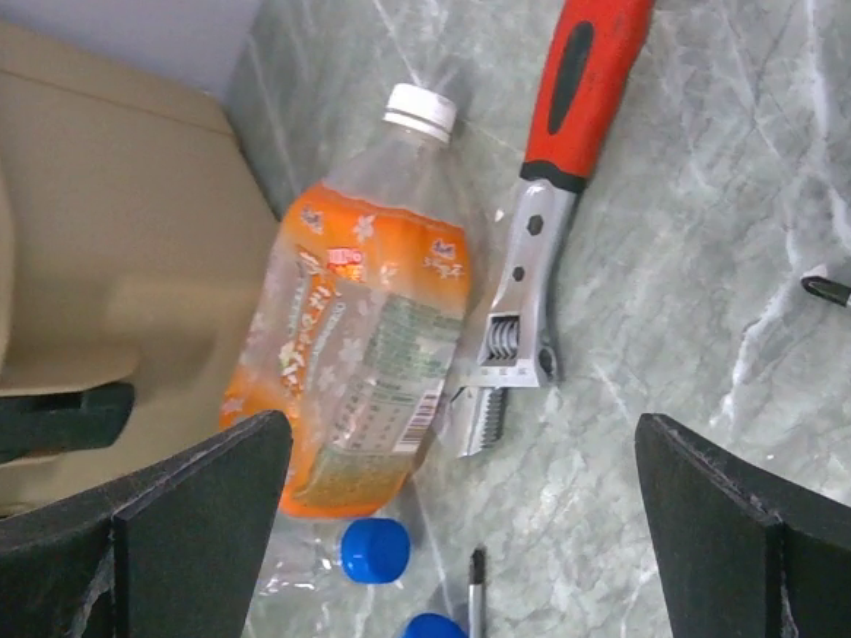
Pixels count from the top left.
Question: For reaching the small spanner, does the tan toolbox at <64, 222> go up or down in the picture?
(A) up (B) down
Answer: (A) up

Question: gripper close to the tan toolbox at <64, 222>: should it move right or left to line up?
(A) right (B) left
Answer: (B) left

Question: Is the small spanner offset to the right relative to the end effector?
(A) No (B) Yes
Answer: (B) Yes

